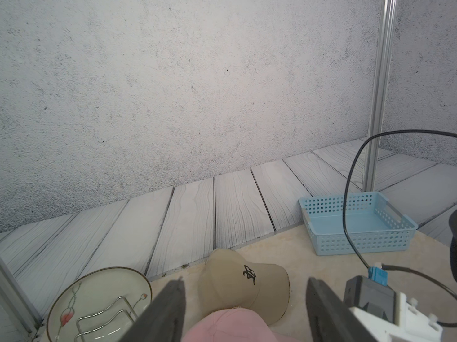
**Question:** What's the along-axis gap between the gripper tips and the pink cap near x=235, y=324? A rough figure will do.
**Answer:** about 15 cm

**Question:** How much should the hand move in the plane perpendicular to the gripper's axis to point right at the pink cap near x=235, y=324? A rough figure will do.
**Answer:** 1 cm left / 32 cm down

**Question:** What's the along-axis gap between the gripper tips and the tan baseball cap near x=237, y=283? A rough figure will do.
**Answer:** about 25 cm

